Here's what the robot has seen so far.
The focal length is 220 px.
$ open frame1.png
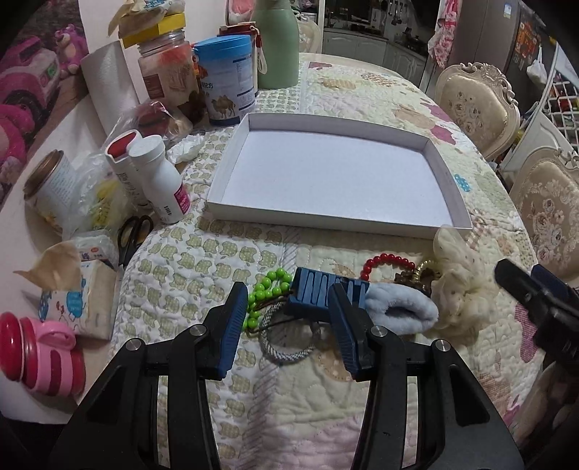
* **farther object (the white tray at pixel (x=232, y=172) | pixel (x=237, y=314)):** the white tray at pixel (x=232, y=172)
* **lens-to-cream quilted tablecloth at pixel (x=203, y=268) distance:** 229 mm
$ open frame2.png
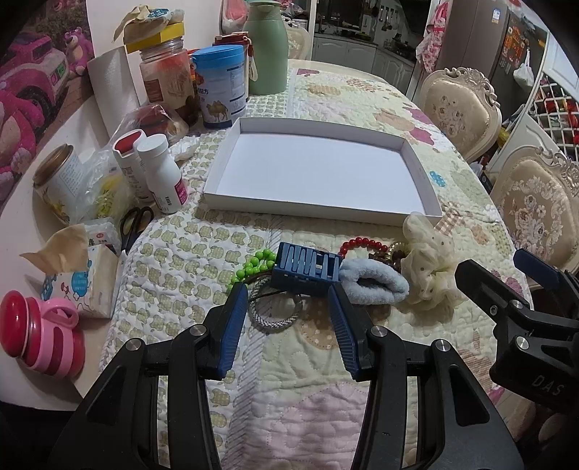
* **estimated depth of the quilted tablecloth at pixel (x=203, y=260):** 253 mm
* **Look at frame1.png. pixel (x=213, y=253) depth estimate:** 239 mm
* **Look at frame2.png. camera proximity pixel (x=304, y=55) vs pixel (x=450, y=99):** pixel (x=450, y=99)
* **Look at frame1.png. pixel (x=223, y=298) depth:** 213 mm
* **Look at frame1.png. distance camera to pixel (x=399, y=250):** 240 mm
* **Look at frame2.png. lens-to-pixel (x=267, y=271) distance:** 240 mm
